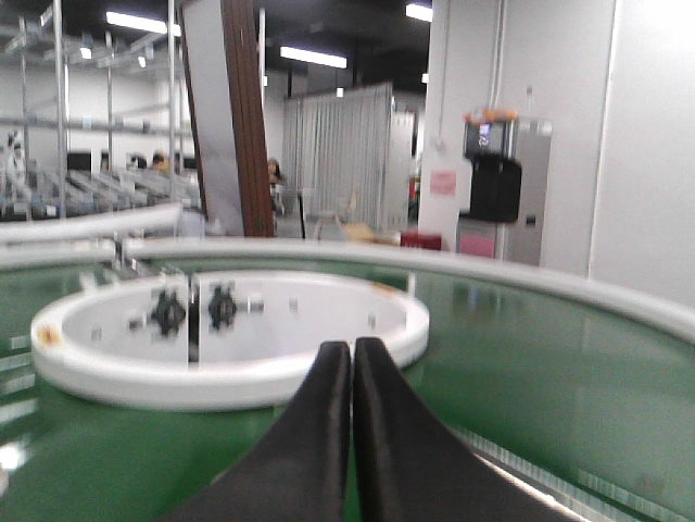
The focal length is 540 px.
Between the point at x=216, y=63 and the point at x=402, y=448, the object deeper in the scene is the point at x=216, y=63.
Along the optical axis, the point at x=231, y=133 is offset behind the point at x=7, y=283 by 37 inches.
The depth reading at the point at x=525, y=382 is 31 inches.
